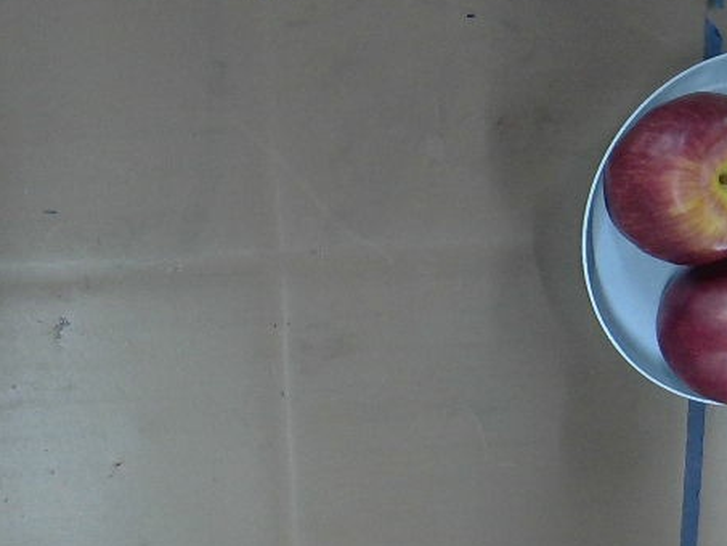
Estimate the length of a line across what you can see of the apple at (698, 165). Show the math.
Real size ≈ 7.8 cm
Opposite edges: (698, 92), (698, 264)
Size in pixels = 264 - 92 = 172 px
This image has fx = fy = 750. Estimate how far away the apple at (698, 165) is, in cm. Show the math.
Depth = focal length · real size / size in pixels = 750 · 7.8 / 172 = 34.0 cm
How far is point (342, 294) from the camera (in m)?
0.405
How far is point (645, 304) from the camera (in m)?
0.400
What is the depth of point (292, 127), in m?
0.388
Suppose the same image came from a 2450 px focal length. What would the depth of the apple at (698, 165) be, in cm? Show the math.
Depth = focal length · real size / size in pixels = 2450 · 7.8 / 172 = 111.1 cm
